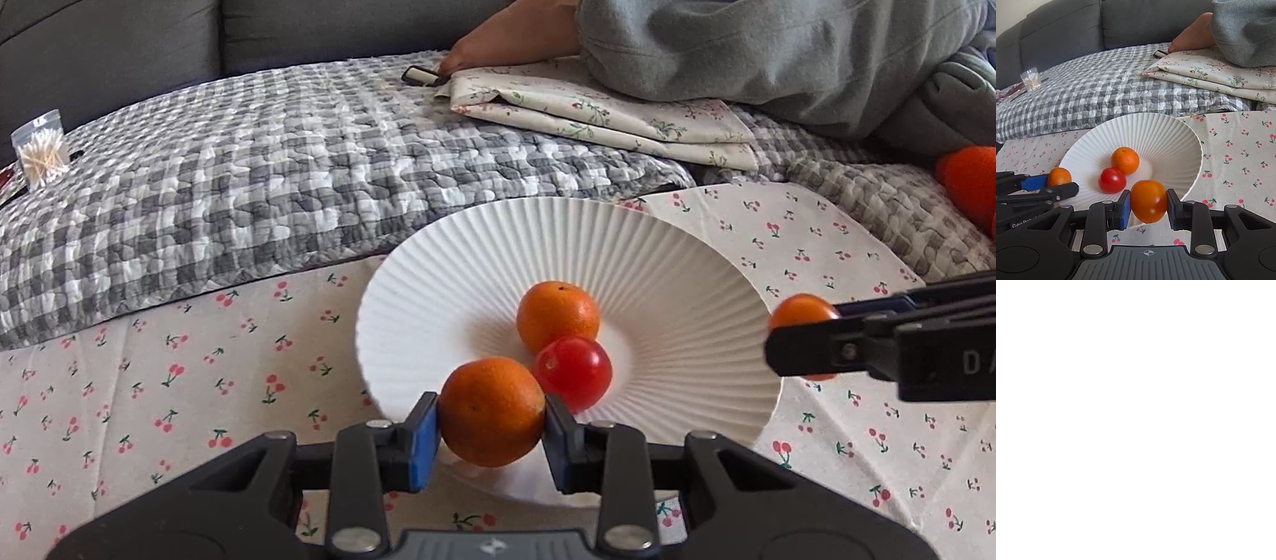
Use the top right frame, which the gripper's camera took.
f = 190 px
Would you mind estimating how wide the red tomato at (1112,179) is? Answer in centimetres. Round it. approximately 4 cm
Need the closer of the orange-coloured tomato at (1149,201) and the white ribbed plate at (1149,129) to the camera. the orange-coloured tomato
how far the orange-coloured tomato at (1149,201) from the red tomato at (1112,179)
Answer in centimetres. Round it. approximately 13 cm
